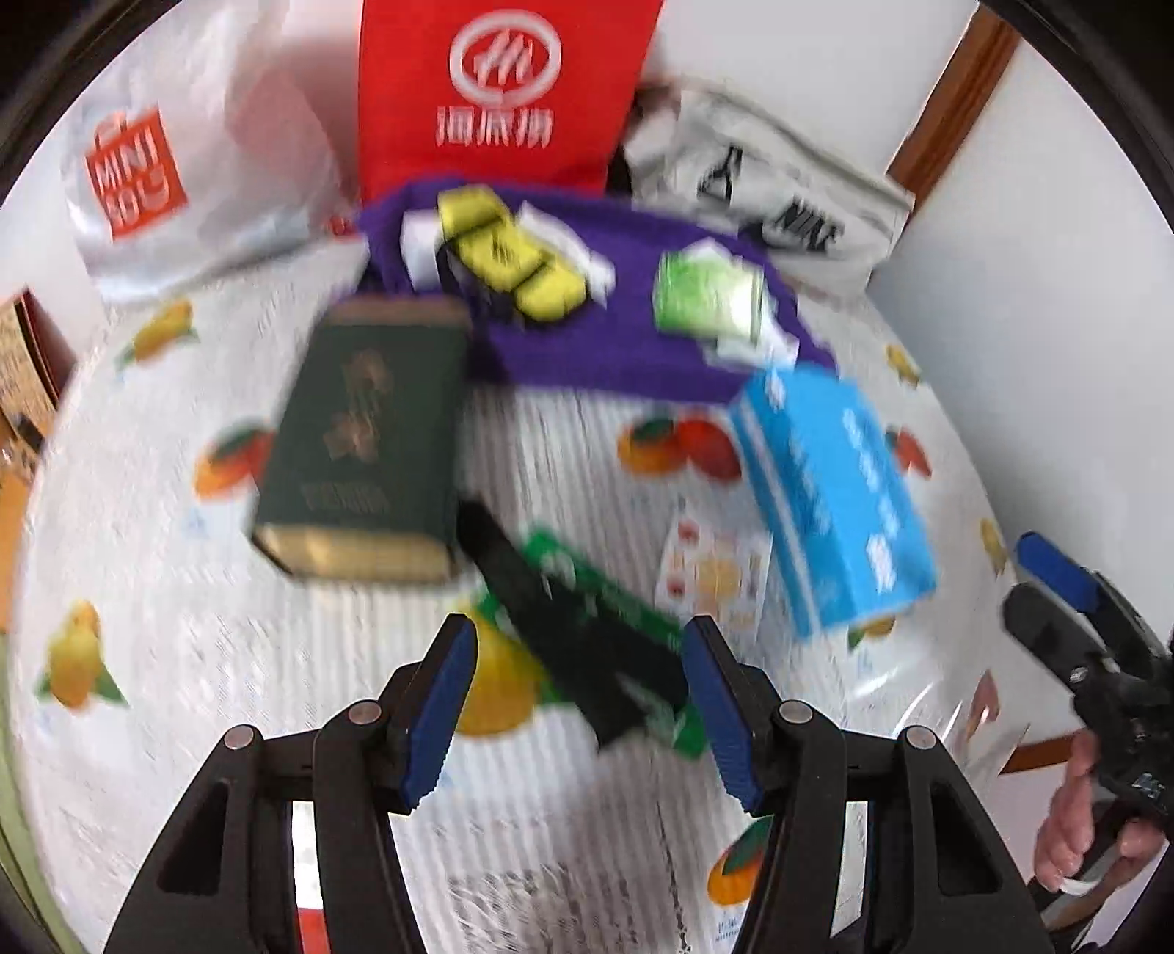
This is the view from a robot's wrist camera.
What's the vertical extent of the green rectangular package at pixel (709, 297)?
Its top is 6.2 cm up.
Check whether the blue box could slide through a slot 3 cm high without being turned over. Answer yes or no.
no
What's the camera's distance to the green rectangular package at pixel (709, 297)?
The green rectangular package at pixel (709, 297) sits about 27.8 cm away.
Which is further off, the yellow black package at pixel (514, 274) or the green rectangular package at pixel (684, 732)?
I'd go with the yellow black package.
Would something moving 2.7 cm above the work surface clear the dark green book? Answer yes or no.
no
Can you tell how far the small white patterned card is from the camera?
That's 23.2 cm.
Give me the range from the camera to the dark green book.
Close to 14.4 cm.
